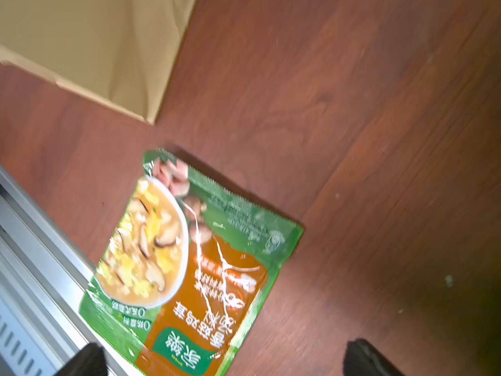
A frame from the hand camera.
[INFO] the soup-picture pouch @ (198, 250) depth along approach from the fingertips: 0.10 m
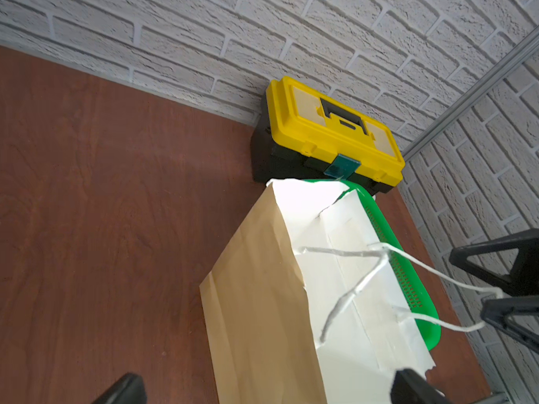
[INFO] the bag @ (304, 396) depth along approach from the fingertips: 0.07 m
